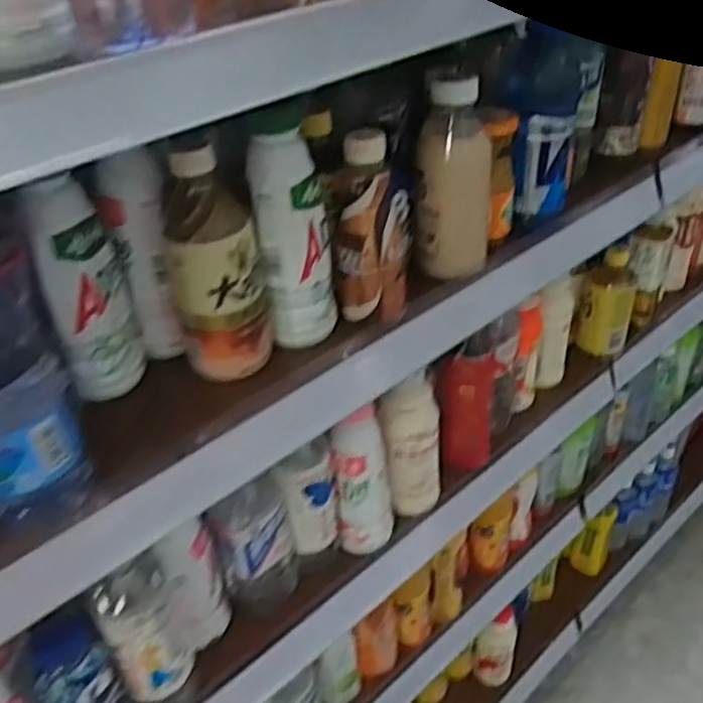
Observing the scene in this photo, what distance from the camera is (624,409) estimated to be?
128.3cm

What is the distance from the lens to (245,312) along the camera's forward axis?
554 mm

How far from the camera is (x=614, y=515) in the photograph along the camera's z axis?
1.436m

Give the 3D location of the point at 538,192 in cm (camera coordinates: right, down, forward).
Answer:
(18.9, -16.1, 72.1)

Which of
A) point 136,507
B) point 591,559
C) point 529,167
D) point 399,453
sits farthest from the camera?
point 591,559

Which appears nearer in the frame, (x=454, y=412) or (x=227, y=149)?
(x=227, y=149)

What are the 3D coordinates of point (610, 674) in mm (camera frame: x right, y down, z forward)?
(557, 693, 1528)

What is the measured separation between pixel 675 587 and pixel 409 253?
4.489 ft

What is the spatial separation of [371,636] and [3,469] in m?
0.651

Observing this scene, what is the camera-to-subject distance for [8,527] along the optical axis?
1.535ft

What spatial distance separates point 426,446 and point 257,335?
0.292m

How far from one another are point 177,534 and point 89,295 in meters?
0.243

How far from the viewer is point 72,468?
48.1 cm

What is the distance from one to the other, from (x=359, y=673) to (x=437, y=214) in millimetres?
662

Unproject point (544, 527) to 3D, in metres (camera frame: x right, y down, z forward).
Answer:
(0.326, 0.297, 1.203)

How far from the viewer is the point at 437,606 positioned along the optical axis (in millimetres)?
1040

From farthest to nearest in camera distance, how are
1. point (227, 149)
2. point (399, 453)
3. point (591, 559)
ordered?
point (591, 559), point (399, 453), point (227, 149)

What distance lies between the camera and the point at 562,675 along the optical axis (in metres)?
1.514

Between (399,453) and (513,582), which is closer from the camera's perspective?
(399,453)

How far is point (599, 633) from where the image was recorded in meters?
1.597

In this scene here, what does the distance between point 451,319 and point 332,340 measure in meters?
0.117

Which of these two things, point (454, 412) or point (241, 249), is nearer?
point (241, 249)

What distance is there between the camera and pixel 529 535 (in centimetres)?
118.1
